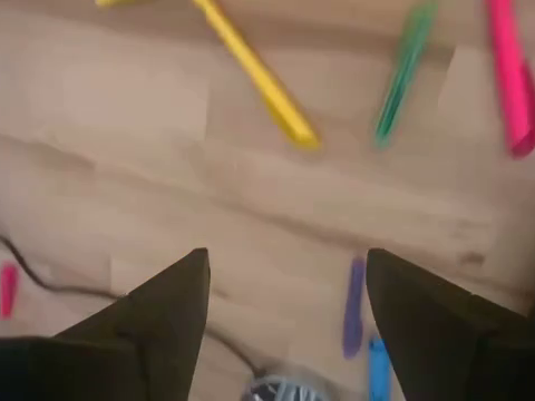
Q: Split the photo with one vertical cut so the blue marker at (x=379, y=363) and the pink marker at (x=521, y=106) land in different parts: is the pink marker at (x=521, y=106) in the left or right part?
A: right
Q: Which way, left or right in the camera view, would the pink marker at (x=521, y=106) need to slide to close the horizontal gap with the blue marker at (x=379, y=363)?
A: left
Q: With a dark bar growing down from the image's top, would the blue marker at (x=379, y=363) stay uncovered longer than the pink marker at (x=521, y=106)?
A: yes
